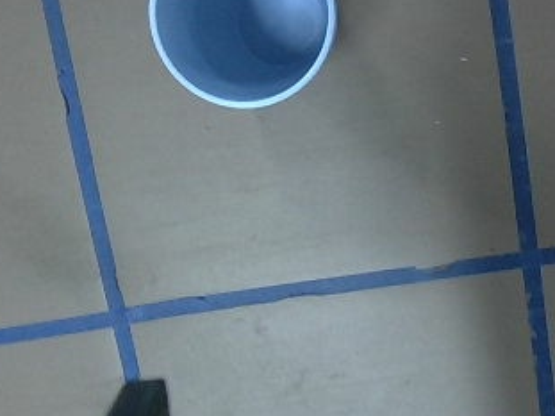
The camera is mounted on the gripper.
true distance point (157, 38) to point (304, 250) (metres)	0.167
true distance point (122, 200) to point (466, 274) (metres)	0.198
true distance point (393, 243) to point (363, 124) (metres)	0.069
range to point (304, 250) (metres)	0.471
distance camera to point (550, 124) (metres)	0.436
depth at point (363, 124) (metres)	0.451
point (466, 274) camera range (metres)	0.459
